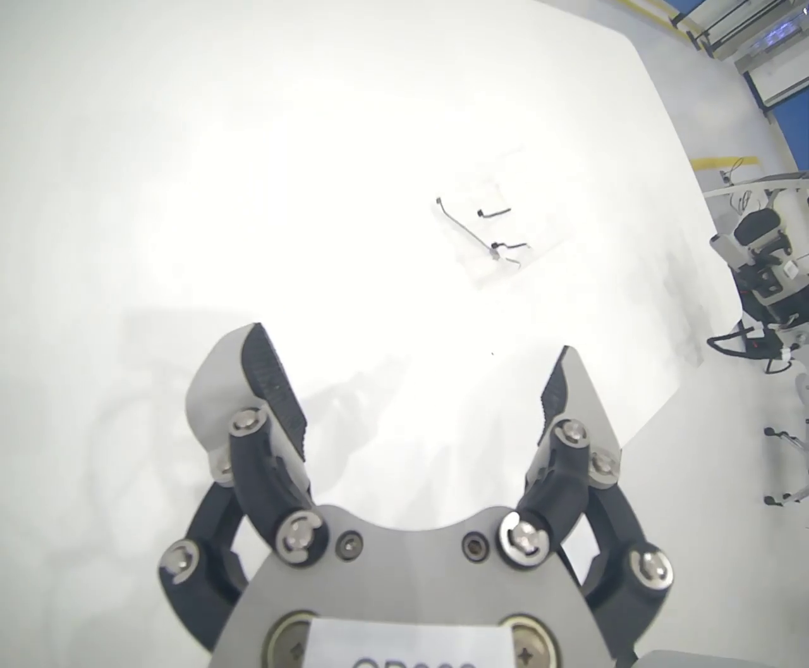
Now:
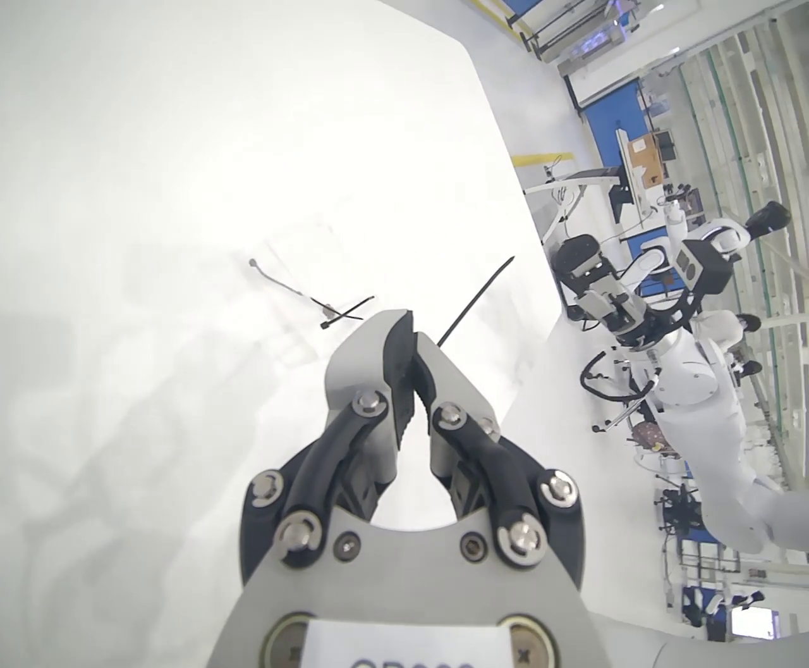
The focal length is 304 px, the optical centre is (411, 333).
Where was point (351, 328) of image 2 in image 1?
[509, 268]
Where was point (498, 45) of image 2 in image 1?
[663, 45]
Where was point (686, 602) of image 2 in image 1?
out of view
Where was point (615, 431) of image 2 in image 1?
[796, 509]
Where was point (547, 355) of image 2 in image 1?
[716, 395]
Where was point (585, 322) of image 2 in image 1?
[772, 362]
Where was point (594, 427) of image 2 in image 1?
[767, 499]
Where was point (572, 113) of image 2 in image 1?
[756, 113]
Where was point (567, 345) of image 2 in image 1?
[741, 389]
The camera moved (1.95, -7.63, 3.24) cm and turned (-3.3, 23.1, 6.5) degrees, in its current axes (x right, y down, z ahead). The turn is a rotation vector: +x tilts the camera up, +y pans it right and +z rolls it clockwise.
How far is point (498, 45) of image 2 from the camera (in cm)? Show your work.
Same point in image 1: (663, 45)
Lens distortion: too large to triangulate
Estimated depth ~ 285.8 cm
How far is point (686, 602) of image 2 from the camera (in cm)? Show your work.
Same point in image 1: out of view, so can't triangulate
Estimated depth ~ 361.0 cm
